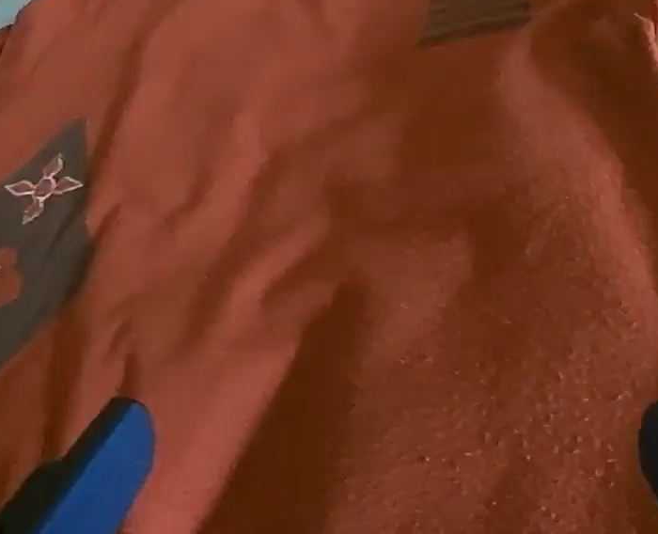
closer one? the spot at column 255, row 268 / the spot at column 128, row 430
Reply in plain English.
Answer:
Looking at the spot at column 255, row 268 and the spot at column 128, row 430, what sits nearer the lens is the spot at column 128, row 430.
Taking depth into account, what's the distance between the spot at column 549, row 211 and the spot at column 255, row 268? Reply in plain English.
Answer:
The vector from the spot at column 549, row 211 to the spot at column 255, row 268 has a length of 12.9cm.
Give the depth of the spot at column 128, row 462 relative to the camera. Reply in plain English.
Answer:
In camera coordinates, the spot at column 128, row 462 has a depth of 10.0cm.
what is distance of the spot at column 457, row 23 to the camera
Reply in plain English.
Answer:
Looking through the camera, the spot at column 457, row 23 is about 30.7cm away.
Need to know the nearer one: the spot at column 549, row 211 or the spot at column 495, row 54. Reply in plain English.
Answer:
The spot at column 549, row 211 and the spot at column 495, row 54 differ in depth, and the closer of them is the spot at column 549, row 211.
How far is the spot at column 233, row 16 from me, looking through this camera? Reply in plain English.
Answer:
The distance between the lens and the spot at column 233, row 16 is 38.8cm.
